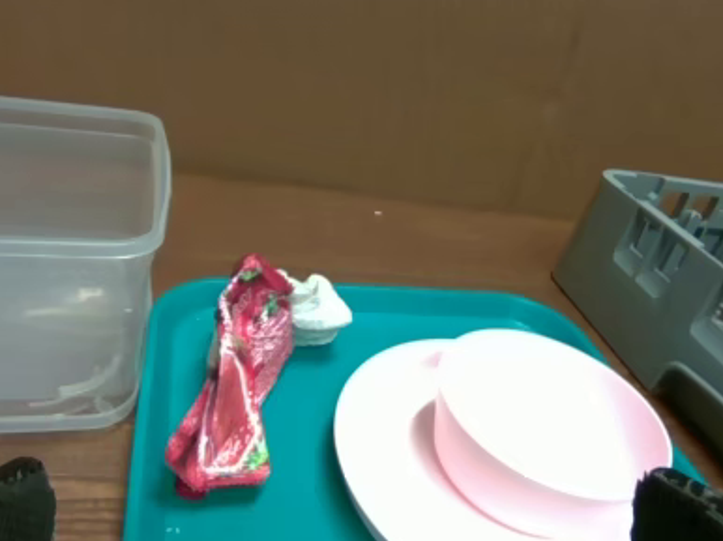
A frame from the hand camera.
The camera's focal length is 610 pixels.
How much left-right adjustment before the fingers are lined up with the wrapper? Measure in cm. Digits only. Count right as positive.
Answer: -5.6
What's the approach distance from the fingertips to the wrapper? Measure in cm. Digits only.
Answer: 17.4
